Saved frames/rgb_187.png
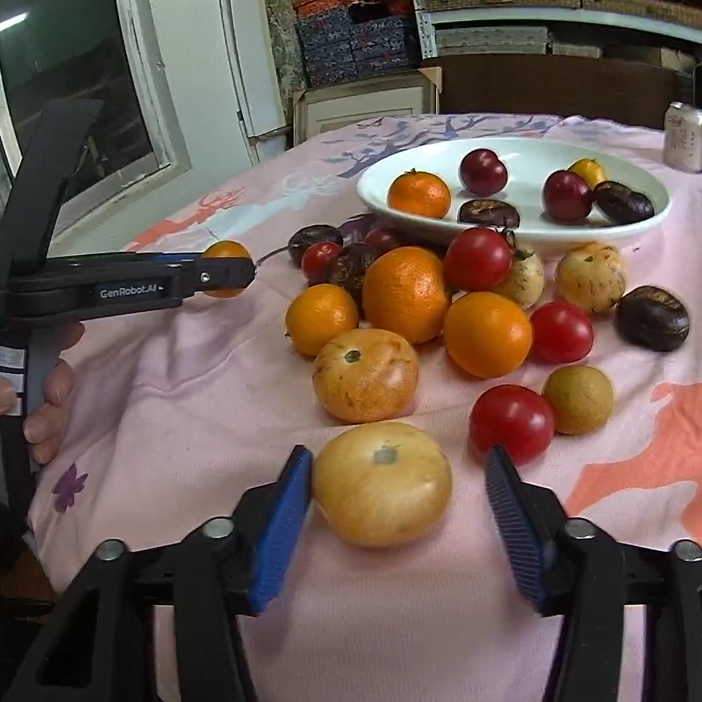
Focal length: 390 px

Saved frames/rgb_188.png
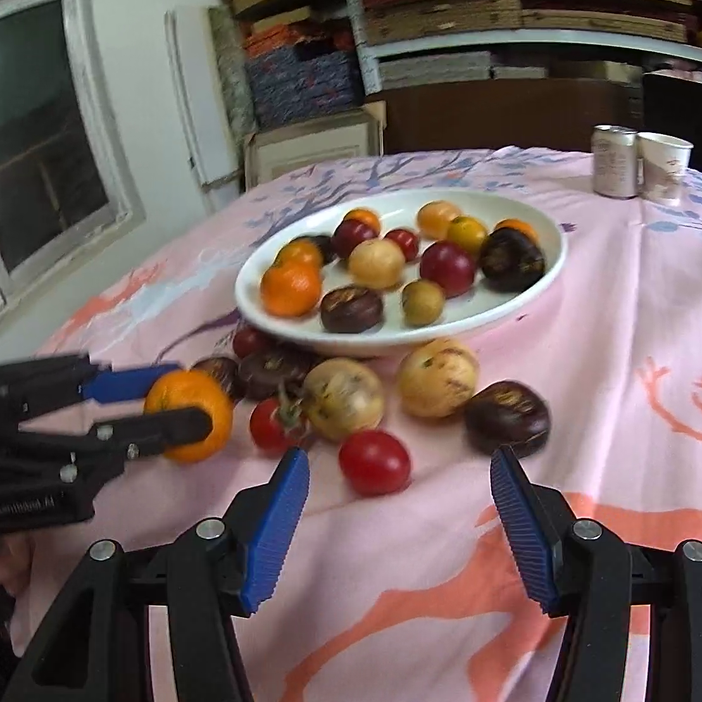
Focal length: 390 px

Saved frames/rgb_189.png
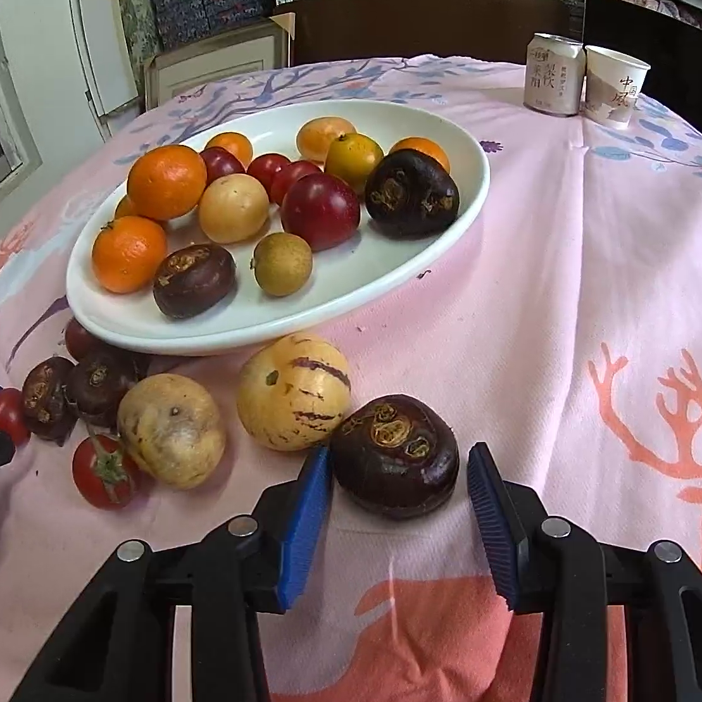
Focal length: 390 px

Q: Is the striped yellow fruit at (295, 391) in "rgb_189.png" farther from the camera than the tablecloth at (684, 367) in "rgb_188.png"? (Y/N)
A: N
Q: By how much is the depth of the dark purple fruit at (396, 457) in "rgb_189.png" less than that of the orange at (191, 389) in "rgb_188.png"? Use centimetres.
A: 5.2 cm
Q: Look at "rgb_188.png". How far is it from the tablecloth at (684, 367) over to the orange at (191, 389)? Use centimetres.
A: 26.4 cm
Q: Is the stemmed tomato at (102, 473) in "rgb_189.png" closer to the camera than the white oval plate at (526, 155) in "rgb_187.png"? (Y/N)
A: Y
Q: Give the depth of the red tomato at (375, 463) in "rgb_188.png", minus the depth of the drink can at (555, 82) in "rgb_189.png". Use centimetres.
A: -15.3 cm
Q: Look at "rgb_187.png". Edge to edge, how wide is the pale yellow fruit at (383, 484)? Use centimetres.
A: 4.1 cm
